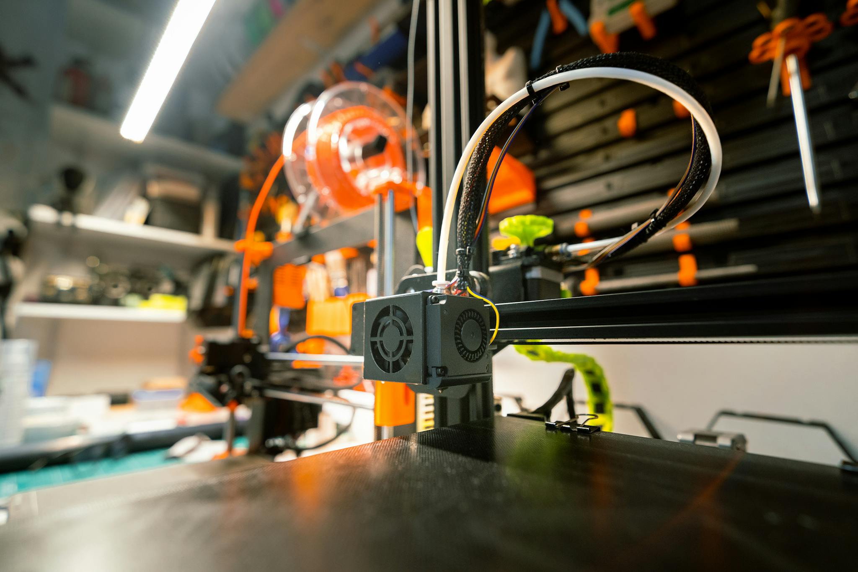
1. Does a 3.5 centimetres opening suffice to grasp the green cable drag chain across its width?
Yes.
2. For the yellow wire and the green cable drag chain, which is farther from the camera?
green cable drag chain
